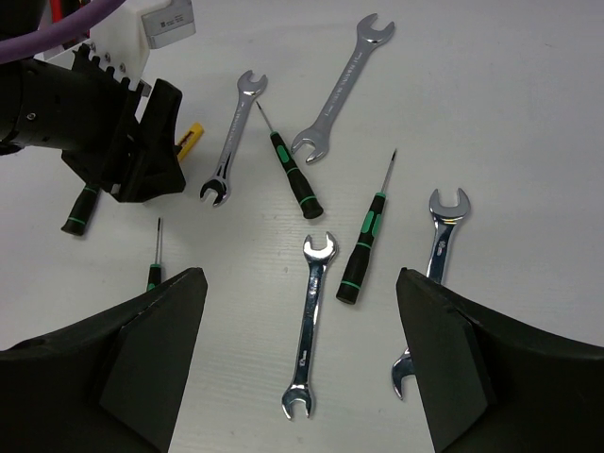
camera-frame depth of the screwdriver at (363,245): 30.1 cm
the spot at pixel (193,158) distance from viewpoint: 37.8 cm
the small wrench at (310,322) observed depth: 29.8 cm
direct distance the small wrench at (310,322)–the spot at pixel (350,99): 21.4 cm
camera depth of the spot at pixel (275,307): 31.0 cm
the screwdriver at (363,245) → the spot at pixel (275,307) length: 8.9 cm
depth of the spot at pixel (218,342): 31.1 cm
